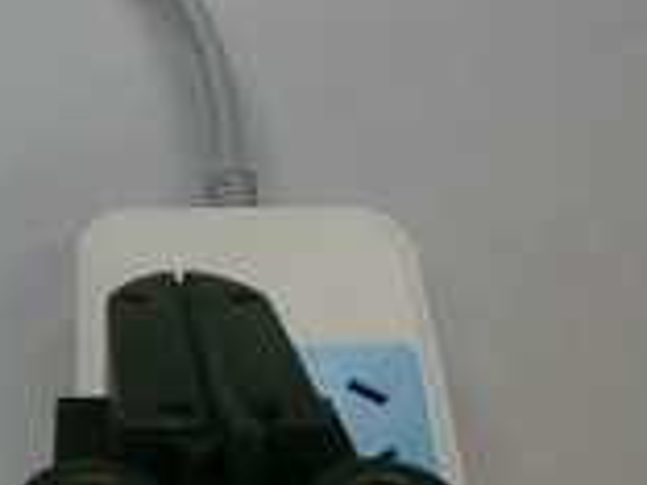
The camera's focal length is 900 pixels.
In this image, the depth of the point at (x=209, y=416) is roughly 82 mm.
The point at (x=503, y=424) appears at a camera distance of 216 mm.
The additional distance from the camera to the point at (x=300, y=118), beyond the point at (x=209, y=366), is 162 mm.
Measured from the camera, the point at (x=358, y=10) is 280 mm away.
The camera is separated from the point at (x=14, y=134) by 230 mm.
